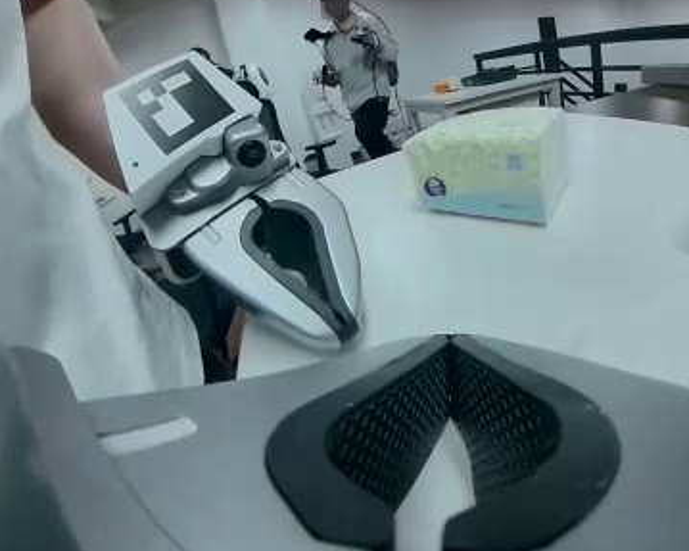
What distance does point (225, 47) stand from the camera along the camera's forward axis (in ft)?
9.37

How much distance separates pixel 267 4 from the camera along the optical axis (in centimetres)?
270.5

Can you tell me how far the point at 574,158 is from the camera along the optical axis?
0.823 ft

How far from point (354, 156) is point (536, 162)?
3.71m

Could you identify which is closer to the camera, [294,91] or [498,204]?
[498,204]

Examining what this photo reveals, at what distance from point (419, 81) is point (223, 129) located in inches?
153.22

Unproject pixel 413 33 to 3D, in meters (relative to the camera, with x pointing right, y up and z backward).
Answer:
(0.678, 3.038, -2.797)

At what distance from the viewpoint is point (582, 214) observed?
181 mm

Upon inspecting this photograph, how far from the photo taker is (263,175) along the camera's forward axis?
174 millimetres

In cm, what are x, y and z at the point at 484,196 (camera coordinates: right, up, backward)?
(11.4, 6.2, -21.3)

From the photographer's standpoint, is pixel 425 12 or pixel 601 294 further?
pixel 425 12

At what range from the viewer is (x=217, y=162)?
16.1 cm

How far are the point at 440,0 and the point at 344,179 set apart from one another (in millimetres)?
4088

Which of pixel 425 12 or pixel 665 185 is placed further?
pixel 425 12

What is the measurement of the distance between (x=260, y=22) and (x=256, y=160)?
12.728 ft

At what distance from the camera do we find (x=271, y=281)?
0.513ft

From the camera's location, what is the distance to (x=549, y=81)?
1042 millimetres

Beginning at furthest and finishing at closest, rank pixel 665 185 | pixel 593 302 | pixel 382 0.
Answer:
pixel 382 0 > pixel 665 185 > pixel 593 302

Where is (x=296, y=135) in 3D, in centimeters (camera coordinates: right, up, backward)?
(-68.0, 169.5, -346.7)

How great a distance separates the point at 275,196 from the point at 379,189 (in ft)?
0.76

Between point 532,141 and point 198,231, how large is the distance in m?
0.22

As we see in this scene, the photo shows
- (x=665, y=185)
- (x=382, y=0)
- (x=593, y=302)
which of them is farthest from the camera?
(x=382, y=0)

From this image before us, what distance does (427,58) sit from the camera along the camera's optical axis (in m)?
2.94
